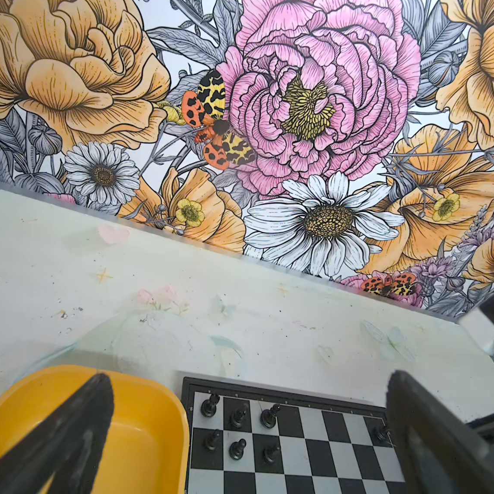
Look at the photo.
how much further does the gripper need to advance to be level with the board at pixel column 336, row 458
Around 13.8 centimeters forward.
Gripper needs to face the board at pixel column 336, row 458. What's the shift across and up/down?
The move is 10.7 centimeters right and 31.5 centimeters down.
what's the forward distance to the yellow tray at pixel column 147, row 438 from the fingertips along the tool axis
11.9 centimeters or so.
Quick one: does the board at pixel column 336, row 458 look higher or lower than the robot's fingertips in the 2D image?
In the 2D image, the board at pixel column 336, row 458 appears lower than the robot's fingertips.
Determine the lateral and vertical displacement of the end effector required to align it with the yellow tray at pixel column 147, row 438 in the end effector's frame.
Jog 10.6 centimeters left and 23.5 centimeters down.
